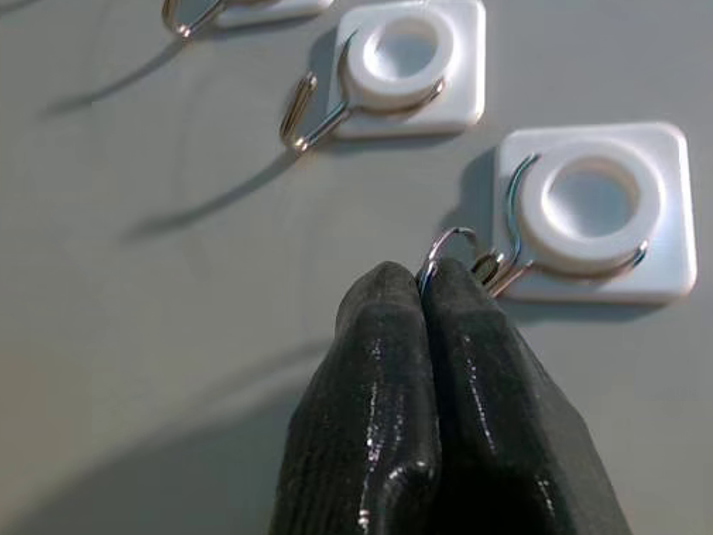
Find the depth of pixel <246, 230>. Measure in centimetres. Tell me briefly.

Along the camera's viewing axis, pixel <246, 230> is 14.5 cm out.

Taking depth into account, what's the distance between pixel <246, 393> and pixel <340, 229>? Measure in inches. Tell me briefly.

The distance from pixel <246, 393> to pixel <340, 229> is 1.7 in.

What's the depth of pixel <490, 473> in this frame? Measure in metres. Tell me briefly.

The estimated depth of pixel <490, 473> from the camera is 0.058 m.

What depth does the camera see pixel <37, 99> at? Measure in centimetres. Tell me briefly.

Along the camera's viewing axis, pixel <37, 99> is 18.2 cm out.

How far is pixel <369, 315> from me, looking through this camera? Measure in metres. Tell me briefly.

Pixel <369, 315> has a depth from the camera of 0.072 m.

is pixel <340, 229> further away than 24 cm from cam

No.

